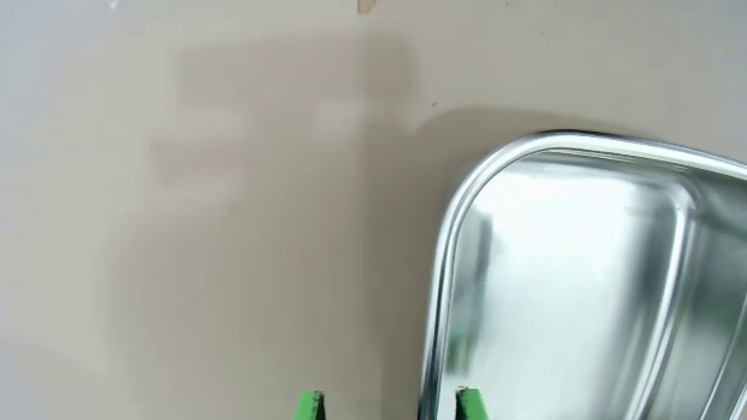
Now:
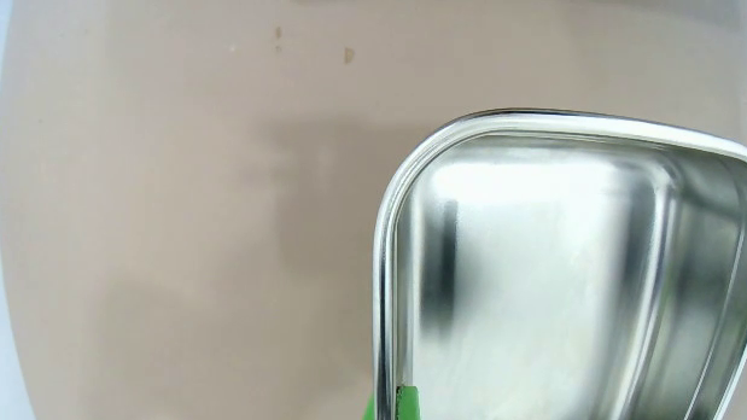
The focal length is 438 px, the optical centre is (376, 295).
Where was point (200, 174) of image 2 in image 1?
[83, 266]
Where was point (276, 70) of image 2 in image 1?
[201, 36]
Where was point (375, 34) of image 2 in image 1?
out of view
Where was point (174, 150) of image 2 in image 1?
[34, 221]
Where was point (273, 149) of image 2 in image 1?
[208, 212]
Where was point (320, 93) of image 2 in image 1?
[302, 81]
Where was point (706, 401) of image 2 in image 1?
moved
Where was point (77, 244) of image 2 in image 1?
out of view
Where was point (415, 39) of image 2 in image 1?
out of view
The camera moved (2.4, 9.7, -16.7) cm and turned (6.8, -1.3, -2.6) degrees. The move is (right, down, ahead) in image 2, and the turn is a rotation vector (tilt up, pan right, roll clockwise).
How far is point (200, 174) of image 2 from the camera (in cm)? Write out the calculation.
Same point in image 1: (83, 266)
Lens distortion: too large to triangulate
Depth ≈ 32.1 cm
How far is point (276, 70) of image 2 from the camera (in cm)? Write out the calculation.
Same point in image 1: (201, 36)
Lens distortion: too large to triangulate
Depth ≈ 29.7 cm
